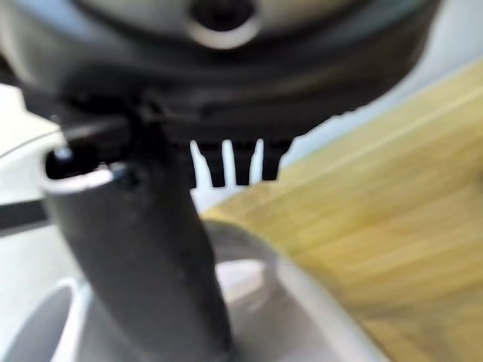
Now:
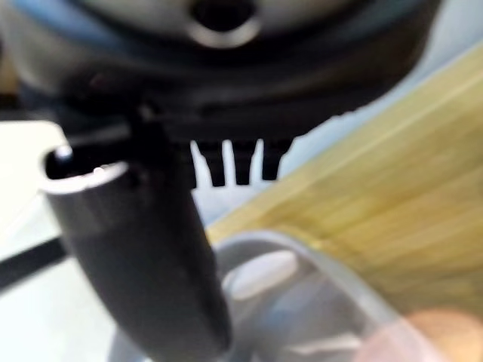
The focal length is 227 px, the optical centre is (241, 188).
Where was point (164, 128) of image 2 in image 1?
on the gripper
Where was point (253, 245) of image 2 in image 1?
hidden
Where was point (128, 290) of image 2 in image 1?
on the gripper
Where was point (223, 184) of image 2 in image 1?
on the gripper
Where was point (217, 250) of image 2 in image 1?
hidden
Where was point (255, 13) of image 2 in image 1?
on the gripper
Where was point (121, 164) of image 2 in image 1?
on the gripper
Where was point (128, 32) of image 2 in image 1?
on the gripper
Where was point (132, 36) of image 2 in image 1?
on the gripper
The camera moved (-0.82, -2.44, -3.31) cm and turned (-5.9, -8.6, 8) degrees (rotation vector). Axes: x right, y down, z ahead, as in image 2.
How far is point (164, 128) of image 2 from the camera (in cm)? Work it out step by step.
Same point in image 1: it moves with the camera, so can't triangulate
Depth ≈ 6.2 cm
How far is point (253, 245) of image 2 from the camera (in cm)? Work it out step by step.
Same point in image 1: hidden, so can't triangulate
Depth ≈ 19.7 cm
